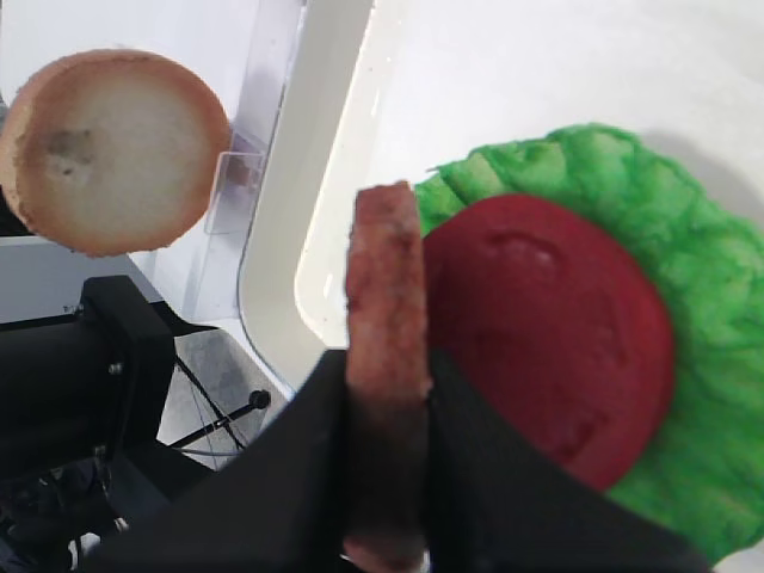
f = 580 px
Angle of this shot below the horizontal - 44°
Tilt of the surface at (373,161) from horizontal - 0°
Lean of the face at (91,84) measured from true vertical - 2°
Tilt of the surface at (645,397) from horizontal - 36°
